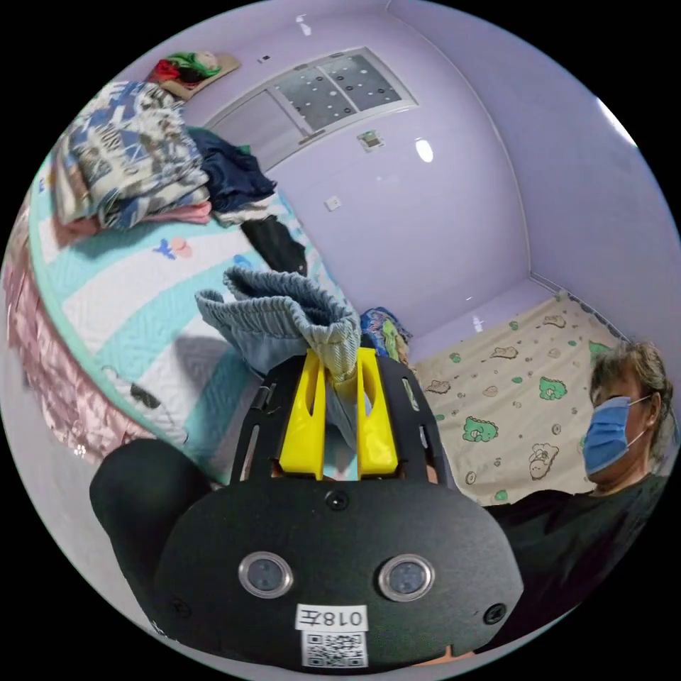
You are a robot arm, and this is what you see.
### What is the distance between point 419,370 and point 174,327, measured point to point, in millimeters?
1841 millimeters.

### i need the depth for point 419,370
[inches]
69.8 inches.

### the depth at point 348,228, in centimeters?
148.9 centimeters.

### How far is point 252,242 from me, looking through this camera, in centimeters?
55.5 centimeters.

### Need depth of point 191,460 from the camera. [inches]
7.1 inches.

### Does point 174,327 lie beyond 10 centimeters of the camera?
Yes.

